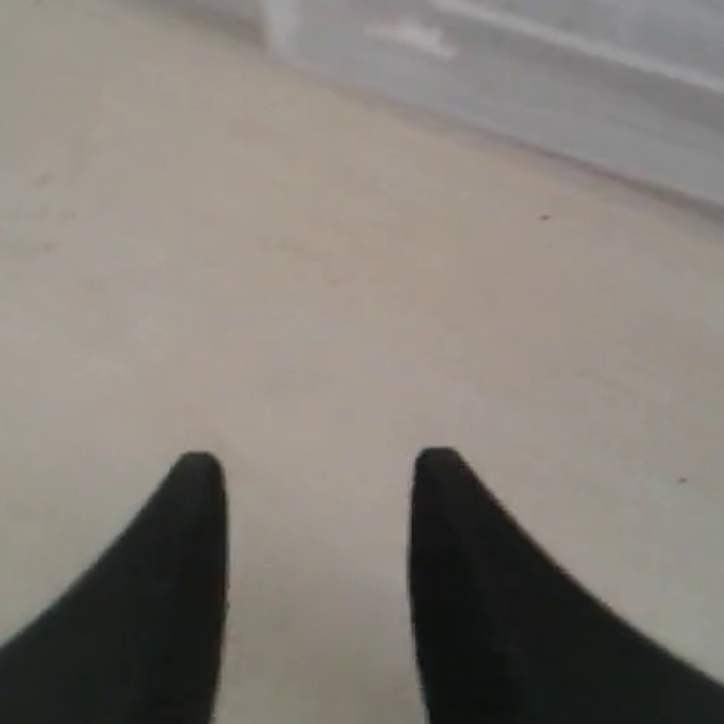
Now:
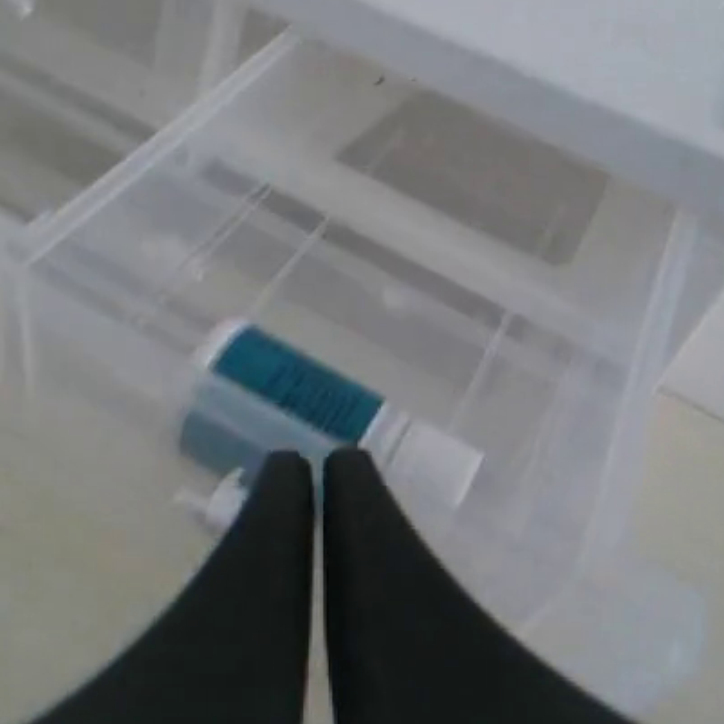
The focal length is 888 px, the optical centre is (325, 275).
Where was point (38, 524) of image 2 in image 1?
[333, 216]
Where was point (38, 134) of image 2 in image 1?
out of view
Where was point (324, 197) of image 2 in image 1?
out of view
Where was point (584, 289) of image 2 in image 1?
out of view
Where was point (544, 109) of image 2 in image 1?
out of view
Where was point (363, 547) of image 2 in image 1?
on the gripper
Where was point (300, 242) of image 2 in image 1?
out of view
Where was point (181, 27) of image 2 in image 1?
out of view
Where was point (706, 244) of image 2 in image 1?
out of view
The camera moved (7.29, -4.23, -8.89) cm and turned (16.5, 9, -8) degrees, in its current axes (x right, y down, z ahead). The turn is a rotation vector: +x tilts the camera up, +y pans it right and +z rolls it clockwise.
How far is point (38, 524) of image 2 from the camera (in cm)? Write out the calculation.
In image 1: (333, 216)
Lens distortion: small
Corrected for the turn = (333, 216) rotated by (-16.5, -9, 8) degrees = (181, 467)
Disparity in x = 181 - 38 = 143 px
Pixels from centre = 181 - 325 = -144 px
Depth = (focal length · move right - pixels from centre · move ahead) / disparity = (888 · 7.29 - (-144) · (-8.89)) / 143 = (6473.52 - 1280.16) / 143 = 5193.36 / 143 = 36.3 cm
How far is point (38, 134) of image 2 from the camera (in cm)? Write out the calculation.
In image 1: out of view, so can't triangulate
Depth ≈ 36.6 cm
